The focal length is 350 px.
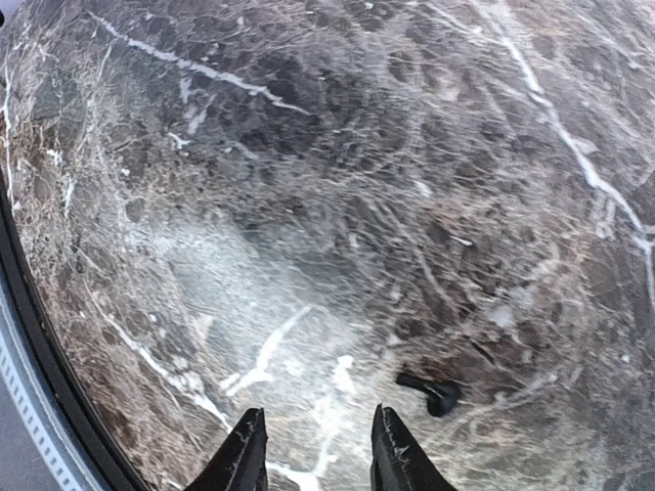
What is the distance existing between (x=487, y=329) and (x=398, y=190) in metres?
0.08

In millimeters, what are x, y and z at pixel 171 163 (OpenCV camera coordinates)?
(-87, -50, 192)

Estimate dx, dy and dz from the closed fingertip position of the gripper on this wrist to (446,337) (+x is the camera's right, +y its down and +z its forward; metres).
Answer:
(0.058, -0.011, 0.055)

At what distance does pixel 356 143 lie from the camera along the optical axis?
165mm

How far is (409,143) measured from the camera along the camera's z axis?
0.16 meters

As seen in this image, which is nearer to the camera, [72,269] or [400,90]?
[400,90]

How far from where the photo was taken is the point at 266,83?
7.08 inches

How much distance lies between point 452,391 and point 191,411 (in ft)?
0.47

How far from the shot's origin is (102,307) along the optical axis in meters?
0.20

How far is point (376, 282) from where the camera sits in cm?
15.9

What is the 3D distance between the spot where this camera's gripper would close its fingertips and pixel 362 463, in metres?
0.09

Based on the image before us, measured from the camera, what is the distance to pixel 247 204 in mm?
178

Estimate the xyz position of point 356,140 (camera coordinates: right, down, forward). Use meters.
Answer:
(0.019, -0.052, 0.165)

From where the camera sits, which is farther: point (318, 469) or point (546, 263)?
point (318, 469)

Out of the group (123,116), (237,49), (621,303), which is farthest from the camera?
(123,116)

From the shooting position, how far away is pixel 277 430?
0.17 metres

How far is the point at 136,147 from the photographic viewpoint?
0.660ft

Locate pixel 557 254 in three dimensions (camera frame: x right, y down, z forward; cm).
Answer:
(11.2, 0.4, 13.8)

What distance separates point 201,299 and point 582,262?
196 millimetres

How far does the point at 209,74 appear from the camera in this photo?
191 millimetres

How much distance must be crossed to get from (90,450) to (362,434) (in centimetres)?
21.6

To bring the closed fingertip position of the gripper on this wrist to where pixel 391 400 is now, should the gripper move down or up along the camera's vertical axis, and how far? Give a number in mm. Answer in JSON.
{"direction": "down", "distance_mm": 21}

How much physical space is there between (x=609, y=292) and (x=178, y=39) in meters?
0.30

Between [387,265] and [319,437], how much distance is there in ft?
0.31

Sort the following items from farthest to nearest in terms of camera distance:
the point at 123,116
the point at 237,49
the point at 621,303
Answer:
the point at 123,116 > the point at 237,49 > the point at 621,303

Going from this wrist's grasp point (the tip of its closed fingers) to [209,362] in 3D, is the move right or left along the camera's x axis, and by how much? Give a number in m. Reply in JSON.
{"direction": "left", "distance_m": 0.059}
